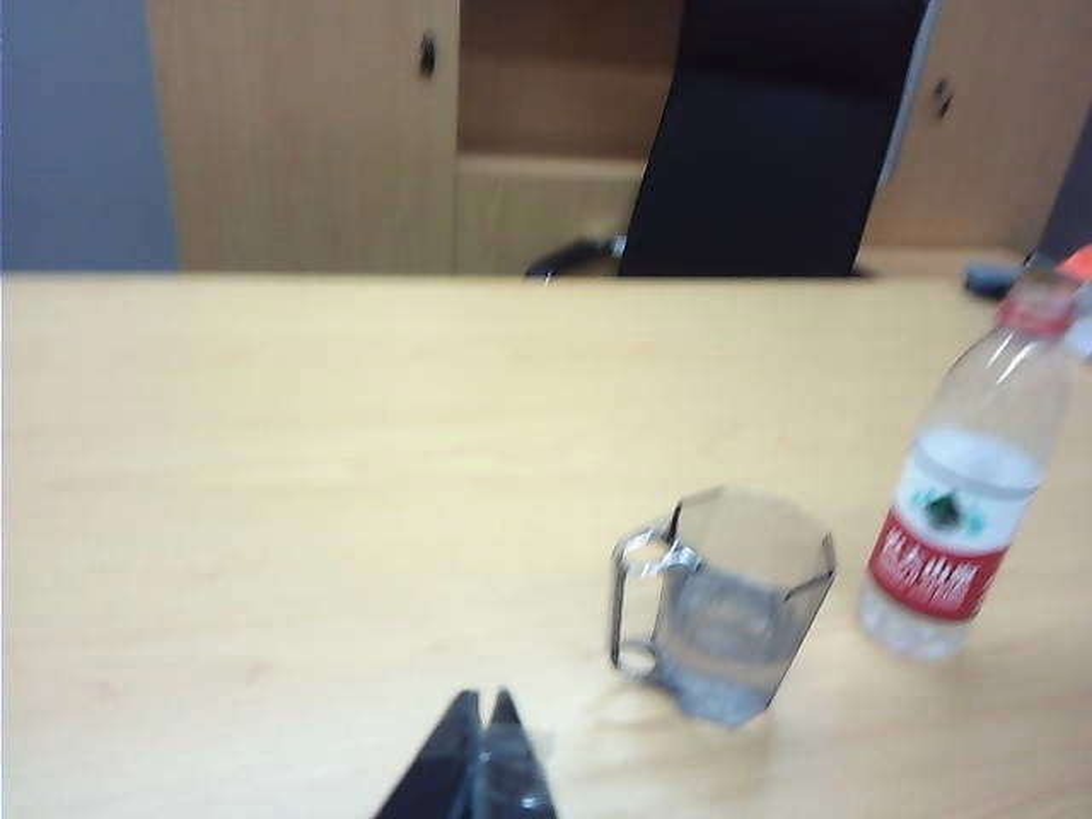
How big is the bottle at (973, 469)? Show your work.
True size ~ 22.9 cm
Endpoints: (906, 654), (1047, 268)
Size in the image = sqrt((1047 - 906)**2 + (654 - 268)**2) = 411 px
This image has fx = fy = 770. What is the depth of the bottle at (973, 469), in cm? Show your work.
Distance from the camera = focal length * true size / size in the image = 770 * 22.9 / 411 = 42.9 cm
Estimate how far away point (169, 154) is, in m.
1.332
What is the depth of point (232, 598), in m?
0.450
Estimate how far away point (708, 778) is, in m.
0.376
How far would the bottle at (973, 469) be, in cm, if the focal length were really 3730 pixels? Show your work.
Distance from the camera = focal length * true size / size in the image = 3730 * 22.9 / 411 = 207.8 cm
